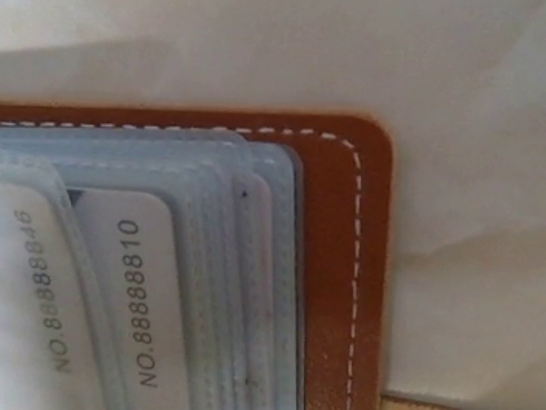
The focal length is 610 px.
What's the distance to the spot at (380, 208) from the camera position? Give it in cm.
7.5 cm
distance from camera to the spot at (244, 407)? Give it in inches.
3.3 in
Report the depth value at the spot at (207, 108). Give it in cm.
7.8 cm
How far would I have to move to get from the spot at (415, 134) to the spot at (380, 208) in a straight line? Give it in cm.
1.0 cm
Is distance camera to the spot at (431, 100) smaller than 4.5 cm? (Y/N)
N
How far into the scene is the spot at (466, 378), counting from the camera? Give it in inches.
3.3 in
